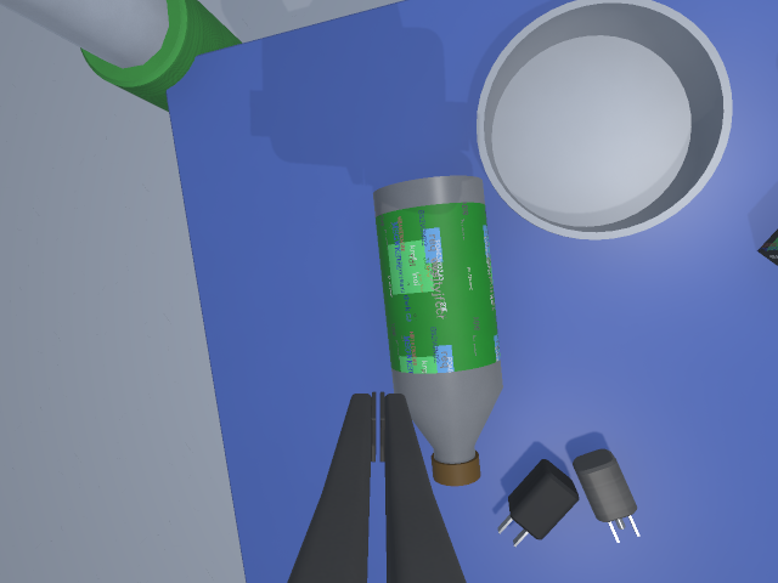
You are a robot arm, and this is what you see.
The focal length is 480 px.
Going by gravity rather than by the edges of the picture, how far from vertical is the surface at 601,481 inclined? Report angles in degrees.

90

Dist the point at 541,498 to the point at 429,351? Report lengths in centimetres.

12

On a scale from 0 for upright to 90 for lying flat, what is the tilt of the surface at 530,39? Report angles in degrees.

11

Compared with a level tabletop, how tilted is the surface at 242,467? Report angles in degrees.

0

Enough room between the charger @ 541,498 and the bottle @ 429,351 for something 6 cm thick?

No.

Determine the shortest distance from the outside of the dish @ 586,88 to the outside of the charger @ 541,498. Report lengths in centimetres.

15

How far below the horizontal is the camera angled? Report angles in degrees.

79

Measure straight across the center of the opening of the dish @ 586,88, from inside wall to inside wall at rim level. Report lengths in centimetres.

13

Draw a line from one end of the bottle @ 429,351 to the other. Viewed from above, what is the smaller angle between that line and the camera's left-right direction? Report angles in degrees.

84

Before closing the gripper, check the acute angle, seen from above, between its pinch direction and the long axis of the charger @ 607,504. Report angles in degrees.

66

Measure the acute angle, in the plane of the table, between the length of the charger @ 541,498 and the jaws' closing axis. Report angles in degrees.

53

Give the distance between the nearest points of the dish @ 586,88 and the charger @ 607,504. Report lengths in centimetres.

14

